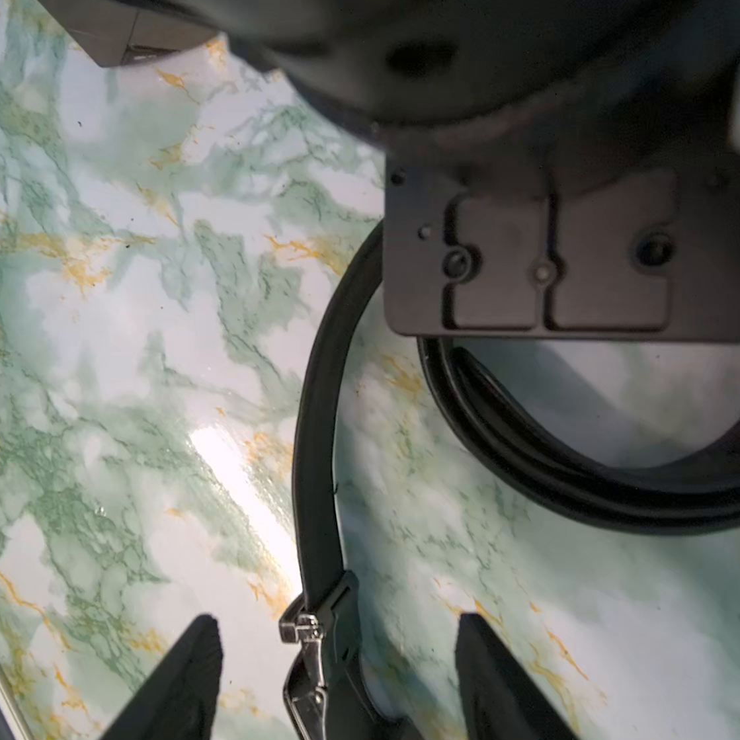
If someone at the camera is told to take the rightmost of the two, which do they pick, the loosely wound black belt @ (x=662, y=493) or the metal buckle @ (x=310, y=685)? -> the loosely wound black belt
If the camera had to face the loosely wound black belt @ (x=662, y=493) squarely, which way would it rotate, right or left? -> right
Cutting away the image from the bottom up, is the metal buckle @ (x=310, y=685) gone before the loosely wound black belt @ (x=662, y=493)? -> yes
